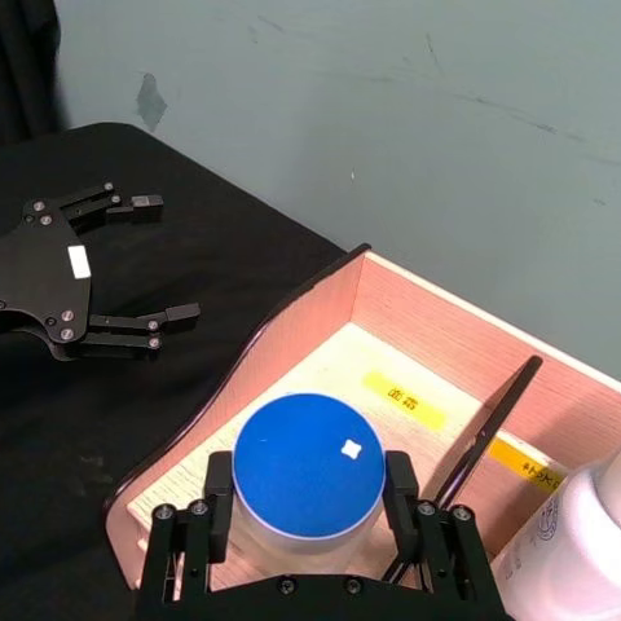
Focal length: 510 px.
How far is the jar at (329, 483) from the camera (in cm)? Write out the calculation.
Real size ≈ 4.6 cm
Endpoints: (234, 482), (383, 485)
Size in pixels = √((383 - 234)² + (485 - 482)²) = 149 px
Depth = focal length × real size / size in pixels = 510 × 4.6 / 149 = 15.7 cm
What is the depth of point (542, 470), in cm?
21.2
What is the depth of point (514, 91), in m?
0.35
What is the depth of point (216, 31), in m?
0.53
